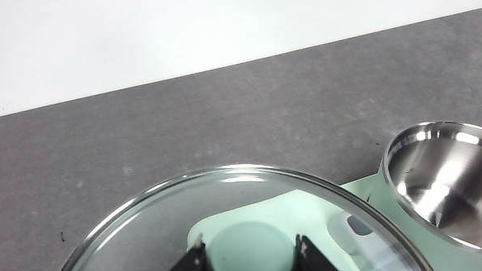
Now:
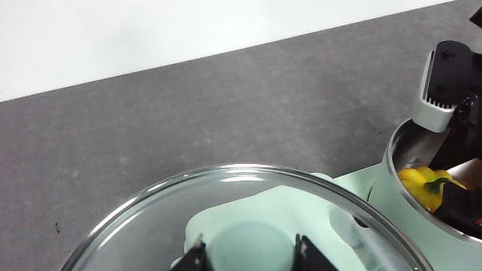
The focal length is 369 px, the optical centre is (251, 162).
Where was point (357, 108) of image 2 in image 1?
[355, 120]
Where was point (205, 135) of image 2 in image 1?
[206, 146]
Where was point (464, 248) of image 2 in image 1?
[459, 254]
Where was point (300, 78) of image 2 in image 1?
[299, 91]
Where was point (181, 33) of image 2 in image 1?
[184, 48]
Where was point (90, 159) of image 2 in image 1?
[94, 170]
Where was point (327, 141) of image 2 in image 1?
[326, 152]
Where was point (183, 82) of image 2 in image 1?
[186, 95]
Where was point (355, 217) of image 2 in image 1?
moved
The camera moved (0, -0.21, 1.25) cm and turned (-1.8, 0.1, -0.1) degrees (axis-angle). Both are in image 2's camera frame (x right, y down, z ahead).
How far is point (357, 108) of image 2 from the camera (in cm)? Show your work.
In image 1: (355, 120)
Lens distortion: small
Without the rotation = (355, 120) rotated by (1.8, -0.1, 0.1) degrees = (355, 108)
Parallax in x = 355 - 357 = -2 px, too small to triangulate
Estimated depth ≈ 59.7 cm
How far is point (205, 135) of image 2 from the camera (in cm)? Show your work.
In image 1: (206, 146)
Lens distortion: small
Without the rotation = (206, 146) rotated by (1.8, -0.1, 0.1) degrees = (205, 134)
Parallax in y = 134 - 135 = -1 px, too small to triangulate
Estimated depth ≈ 55.2 cm
